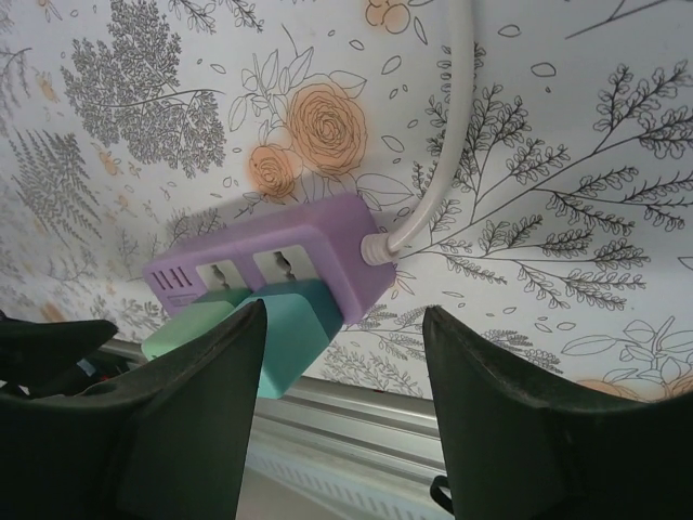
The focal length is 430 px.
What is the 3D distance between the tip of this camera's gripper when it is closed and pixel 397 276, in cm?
5.4

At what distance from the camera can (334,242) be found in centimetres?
16.5

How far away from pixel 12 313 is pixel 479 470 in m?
0.765

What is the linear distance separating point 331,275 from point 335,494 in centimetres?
26.5

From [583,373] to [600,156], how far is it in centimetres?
8.9

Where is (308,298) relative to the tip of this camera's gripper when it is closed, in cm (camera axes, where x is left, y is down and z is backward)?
(1.4, -0.3, -2.0)

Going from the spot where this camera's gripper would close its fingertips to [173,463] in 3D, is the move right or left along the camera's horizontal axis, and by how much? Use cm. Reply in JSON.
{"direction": "left", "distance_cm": 2.8}

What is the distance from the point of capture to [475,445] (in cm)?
8.7

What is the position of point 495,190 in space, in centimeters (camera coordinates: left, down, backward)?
(-5.2, -2.4, -15.2)

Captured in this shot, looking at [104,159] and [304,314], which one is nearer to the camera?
[304,314]

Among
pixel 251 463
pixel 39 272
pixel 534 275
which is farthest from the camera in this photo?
pixel 39 272

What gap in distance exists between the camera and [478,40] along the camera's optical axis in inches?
5.14

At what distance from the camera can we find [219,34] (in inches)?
7.04

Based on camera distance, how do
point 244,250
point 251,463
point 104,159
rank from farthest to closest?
point 251,463 → point 104,159 → point 244,250

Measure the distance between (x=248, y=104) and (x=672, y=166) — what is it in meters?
0.160

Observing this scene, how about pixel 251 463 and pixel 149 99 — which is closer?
pixel 149 99

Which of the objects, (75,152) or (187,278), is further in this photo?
(75,152)

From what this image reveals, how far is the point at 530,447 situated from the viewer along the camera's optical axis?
0.061m

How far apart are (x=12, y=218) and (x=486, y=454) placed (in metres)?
0.506

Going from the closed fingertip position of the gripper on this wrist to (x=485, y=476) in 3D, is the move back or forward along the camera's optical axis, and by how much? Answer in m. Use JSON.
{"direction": "back", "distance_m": 0.069}

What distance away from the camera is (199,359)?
9.2cm

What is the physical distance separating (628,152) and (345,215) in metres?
0.098

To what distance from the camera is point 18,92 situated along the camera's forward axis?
0.950ft

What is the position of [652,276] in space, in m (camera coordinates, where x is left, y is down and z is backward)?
(-0.100, 0.006, -0.139)

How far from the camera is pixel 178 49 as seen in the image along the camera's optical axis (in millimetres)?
195

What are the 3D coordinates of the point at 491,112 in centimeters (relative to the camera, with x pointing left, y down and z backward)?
(-4.7, -4.8, -13.9)

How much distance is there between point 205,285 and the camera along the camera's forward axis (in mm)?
228
